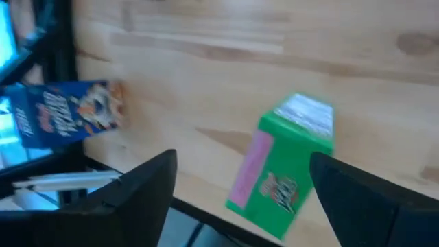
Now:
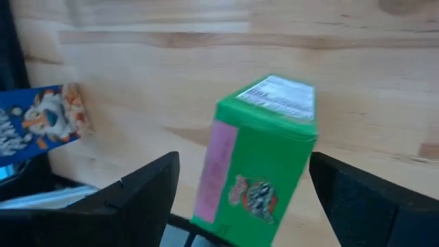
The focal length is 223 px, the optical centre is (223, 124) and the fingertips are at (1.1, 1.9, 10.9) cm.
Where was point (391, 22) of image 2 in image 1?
[405, 59]
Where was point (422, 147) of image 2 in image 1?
[425, 170]
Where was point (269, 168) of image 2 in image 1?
[295, 167]
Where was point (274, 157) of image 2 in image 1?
[300, 159]
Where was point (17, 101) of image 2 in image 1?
[74, 91]
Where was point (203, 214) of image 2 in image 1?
[237, 200]
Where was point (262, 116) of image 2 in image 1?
[294, 130]
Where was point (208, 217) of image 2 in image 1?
[240, 203]
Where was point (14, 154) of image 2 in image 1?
[67, 135]
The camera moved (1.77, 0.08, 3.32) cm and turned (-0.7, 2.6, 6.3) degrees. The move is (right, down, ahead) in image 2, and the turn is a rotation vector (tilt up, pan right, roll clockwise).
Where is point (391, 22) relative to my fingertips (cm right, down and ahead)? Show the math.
Same point in image 1: (405, 59)
Lens distortion: small
Without the rotation = (405, 59) rotated by (0.7, -2.6, -6.3) degrees = (381, 40)
Parallax in y = 40 − 22 = 18 px
Pixels from centre = 40 − 124 = -84 px
Depth = (focal length × move down − pixels from centre × move ahead) / parallax = (223 × 0.08 − (-84) × 3.32) / 18 = (17.84 − (-278.88)) / 18 = 296.72 / 18 = 16.5 cm
Right of the camera ≈ 12.6 cm
Down from the camera ≈ -7.6 cm
Offset = (right, down, depth) − fingertips = (12.6, -7.6, 16.5) − (1.1, 1.9, 10.9) = (11.5, -9.5, 5.6) cm
Between the fingers? no
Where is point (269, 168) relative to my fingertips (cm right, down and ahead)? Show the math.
Same point in image 1: (295, 167)
Lens distortion: small
Without the rotation = (295, 167) rotated by (0.7, -2.6, -6.3) degrees = (288, 156)
Parallax in x = 288 − 269 = 19 px
Pixels from centre = 288 − 223 = 65 px
Depth = (focal length × move right − pixels from centre × move ahead) / parallax = (223 × 1.77 − 65 × 3.32) / 19 = (394.71 − 215.8) / 19 = 178.91 / 19 = 9.4 cm
Right of the camera = (x − centre x) × depth / focal length = (269 − 223) × 9.4 / 223 = 1.9 cm
Down from the camera = (y − centre y) × depth / focal length = (168 − 124) × 9.4 / 223 = 1.9 cm
Offset = (right, down, depth) − fingertips = (1.9, 1.9, 9.4) − (1.1, 1.9, 10.9) = (0.8, 0.0, -1.5) cm
Between the fingers? yes
